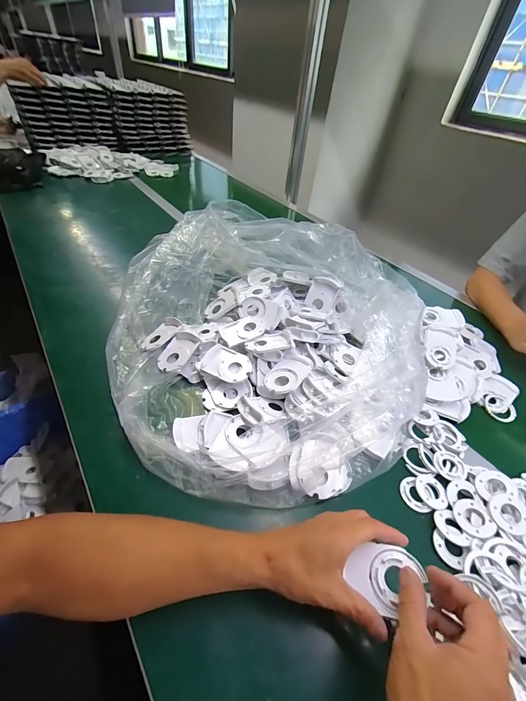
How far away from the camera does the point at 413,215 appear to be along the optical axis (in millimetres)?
1993

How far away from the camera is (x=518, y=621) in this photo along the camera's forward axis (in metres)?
0.293

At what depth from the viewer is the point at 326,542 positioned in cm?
27.6

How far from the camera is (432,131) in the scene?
1.519 metres

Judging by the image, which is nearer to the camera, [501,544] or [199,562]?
[199,562]

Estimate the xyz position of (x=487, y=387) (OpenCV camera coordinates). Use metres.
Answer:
(0.407, 0.067, 0.535)

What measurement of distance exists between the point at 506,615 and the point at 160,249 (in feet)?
2.438

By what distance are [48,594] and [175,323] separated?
0.404 m

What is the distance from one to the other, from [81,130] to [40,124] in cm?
17.9

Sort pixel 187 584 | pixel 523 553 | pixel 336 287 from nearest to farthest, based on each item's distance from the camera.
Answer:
pixel 187 584 < pixel 523 553 < pixel 336 287

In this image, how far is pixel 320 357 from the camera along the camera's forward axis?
517 mm

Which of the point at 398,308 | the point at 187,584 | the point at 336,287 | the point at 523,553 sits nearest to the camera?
the point at 187,584

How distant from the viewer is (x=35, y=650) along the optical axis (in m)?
0.400

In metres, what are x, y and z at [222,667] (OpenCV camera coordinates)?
(-0.037, 0.292, 0.272)

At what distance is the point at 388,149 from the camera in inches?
64.93

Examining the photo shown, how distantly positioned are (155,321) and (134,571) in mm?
420

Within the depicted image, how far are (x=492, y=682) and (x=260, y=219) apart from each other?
0.802 metres

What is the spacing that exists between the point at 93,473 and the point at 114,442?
0.048 m

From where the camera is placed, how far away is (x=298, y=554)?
0.893 feet

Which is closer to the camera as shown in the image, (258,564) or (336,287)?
(258,564)

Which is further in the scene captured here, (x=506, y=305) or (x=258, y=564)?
(x=506, y=305)

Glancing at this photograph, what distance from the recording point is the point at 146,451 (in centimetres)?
39.6

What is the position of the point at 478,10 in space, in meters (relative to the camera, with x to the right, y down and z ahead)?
(0.831, -1.309, 1.137)
